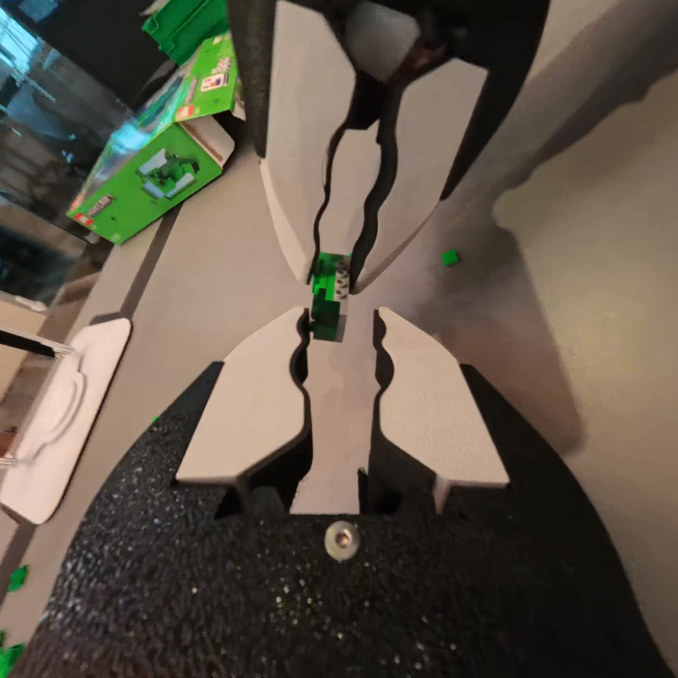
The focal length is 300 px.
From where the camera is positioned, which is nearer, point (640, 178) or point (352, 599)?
point (352, 599)

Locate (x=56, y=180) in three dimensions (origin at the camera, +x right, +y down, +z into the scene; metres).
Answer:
(-2.574, -1.444, 2.707)

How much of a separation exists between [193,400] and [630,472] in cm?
15.4

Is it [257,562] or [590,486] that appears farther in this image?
[590,486]

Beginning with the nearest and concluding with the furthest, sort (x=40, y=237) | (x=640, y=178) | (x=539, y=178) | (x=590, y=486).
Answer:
(x=590, y=486)
(x=640, y=178)
(x=539, y=178)
(x=40, y=237)

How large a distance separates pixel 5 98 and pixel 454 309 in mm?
5911

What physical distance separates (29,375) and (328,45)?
365.2cm

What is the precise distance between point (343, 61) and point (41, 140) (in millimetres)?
4019

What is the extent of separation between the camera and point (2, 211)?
8.869 feet

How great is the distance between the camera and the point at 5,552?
0.322 metres

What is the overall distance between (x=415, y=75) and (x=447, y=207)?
0.375ft

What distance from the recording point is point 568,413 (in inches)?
5.02

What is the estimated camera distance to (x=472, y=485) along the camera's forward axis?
63mm

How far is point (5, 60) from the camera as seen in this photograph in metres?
3.521

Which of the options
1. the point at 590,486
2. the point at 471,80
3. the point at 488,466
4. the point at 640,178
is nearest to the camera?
the point at 488,466

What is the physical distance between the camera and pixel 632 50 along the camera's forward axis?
0.173m

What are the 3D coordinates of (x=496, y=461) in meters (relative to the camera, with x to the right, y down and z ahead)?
(0.035, 0.027, 0.067)

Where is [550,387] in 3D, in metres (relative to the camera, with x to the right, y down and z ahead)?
(0.095, 0.022, 0.134)

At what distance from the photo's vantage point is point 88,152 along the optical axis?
8.924ft

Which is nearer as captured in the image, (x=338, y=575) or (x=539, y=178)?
(x=338, y=575)

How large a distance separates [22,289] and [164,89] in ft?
12.052

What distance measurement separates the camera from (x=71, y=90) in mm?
2587

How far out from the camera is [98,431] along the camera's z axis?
320 mm
